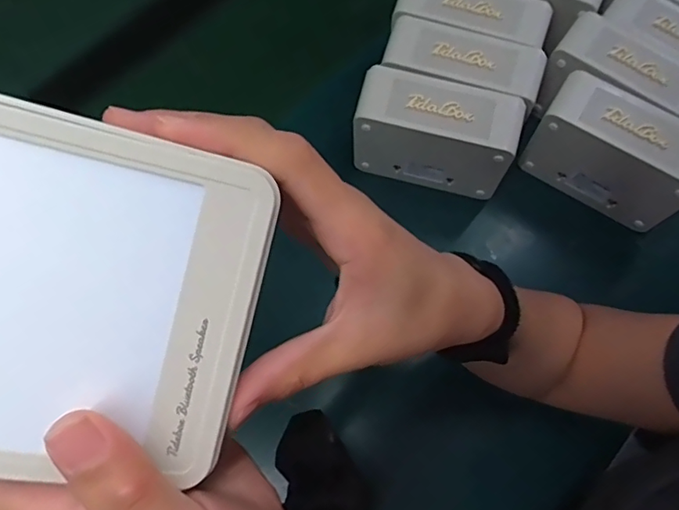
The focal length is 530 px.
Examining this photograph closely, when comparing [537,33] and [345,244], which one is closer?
[345,244]

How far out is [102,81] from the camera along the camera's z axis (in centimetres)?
65.2

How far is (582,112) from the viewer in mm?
423

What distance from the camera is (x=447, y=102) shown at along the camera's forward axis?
42.8cm

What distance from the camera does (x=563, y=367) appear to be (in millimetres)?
361

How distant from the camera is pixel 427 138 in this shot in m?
0.435

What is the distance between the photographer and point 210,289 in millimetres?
160

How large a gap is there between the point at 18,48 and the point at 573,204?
0.645m

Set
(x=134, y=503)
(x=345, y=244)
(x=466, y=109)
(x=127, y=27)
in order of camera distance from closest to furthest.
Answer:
1. (x=134, y=503)
2. (x=345, y=244)
3. (x=466, y=109)
4. (x=127, y=27)

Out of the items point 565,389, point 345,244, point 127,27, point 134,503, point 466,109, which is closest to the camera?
point 134,503

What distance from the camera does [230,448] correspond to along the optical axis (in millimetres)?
226

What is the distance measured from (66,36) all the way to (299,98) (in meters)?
0.285

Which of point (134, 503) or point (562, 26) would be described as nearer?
point (134, 503)

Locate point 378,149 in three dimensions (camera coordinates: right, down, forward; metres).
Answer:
(0.035, -0.096, 0.471)

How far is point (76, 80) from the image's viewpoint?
64.6cm

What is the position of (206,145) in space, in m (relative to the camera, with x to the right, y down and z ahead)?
(-0.040, -0.033, 0.160)

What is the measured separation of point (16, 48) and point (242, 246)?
2.056 ft

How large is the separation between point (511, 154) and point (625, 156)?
0.092m

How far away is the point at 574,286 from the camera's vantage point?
51.5cm

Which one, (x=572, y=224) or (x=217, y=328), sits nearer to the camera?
(x=217, y=328)

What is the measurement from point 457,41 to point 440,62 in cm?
2.6

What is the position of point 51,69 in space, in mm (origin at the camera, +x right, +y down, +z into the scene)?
(-343, -222, 635)

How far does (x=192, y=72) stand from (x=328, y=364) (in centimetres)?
55.8
